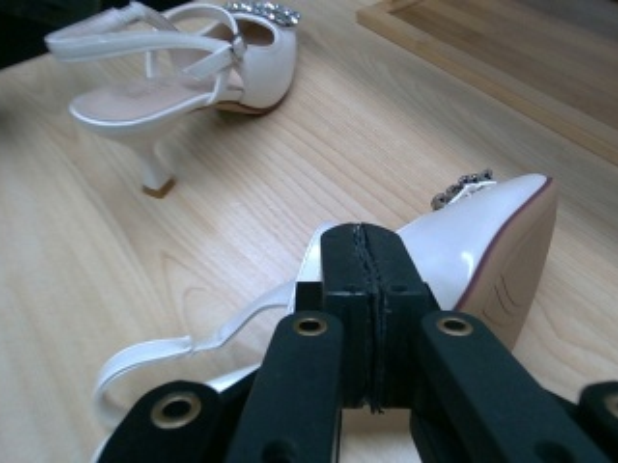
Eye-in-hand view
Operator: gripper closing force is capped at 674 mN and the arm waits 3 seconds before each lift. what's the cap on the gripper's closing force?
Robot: 674 mN
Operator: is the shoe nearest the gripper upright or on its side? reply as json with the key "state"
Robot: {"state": "on its side"}
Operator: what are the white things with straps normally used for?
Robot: wearing on your feet
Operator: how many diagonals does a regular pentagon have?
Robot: a regular pentagon has five diagonals.
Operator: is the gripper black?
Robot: yes, it is
Operator: Range to the upright shoe at (203, 66) (inches)?
Robot: Its depth is about 9.6 inches.
